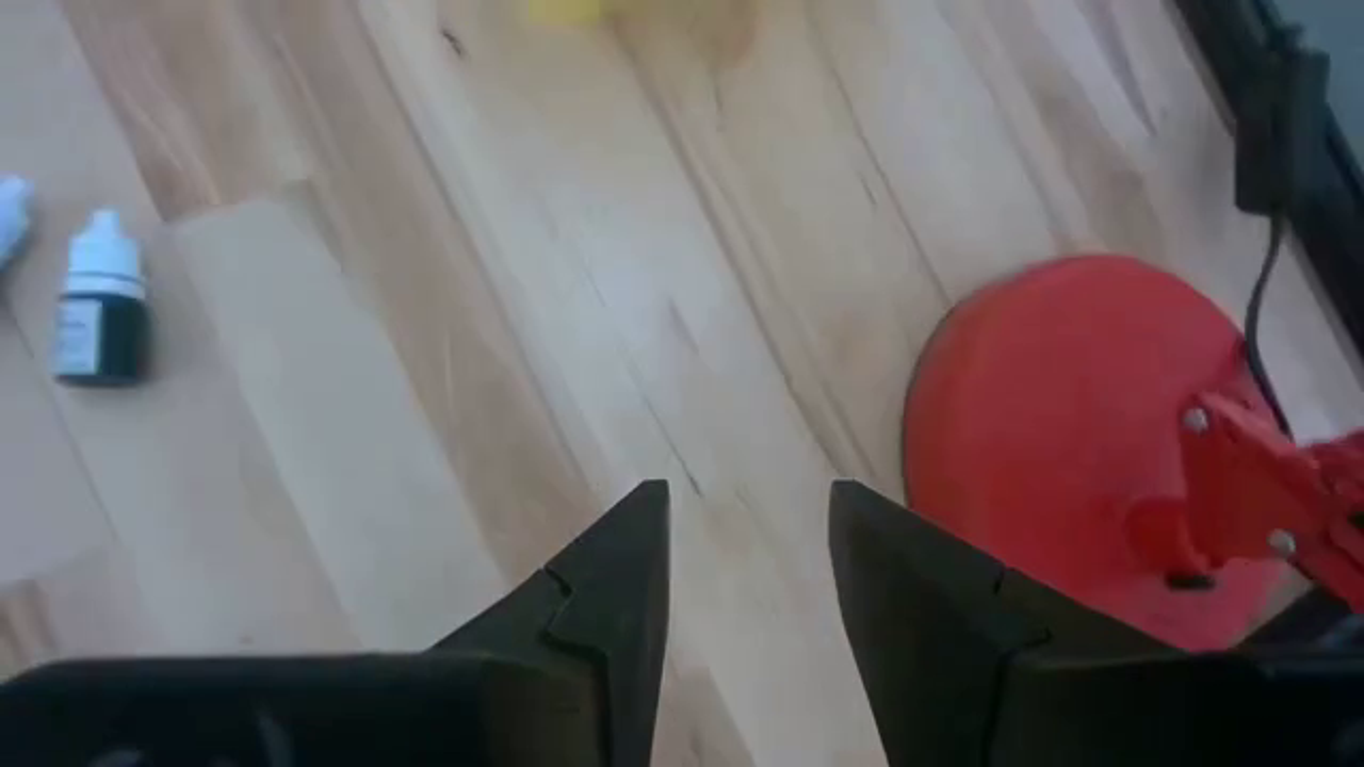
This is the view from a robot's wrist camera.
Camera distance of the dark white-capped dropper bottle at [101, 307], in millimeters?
The dark white-capped dropper bottle at [101, 307] sits about 181mm away.
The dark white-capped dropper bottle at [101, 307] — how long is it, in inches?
About 1.9in.
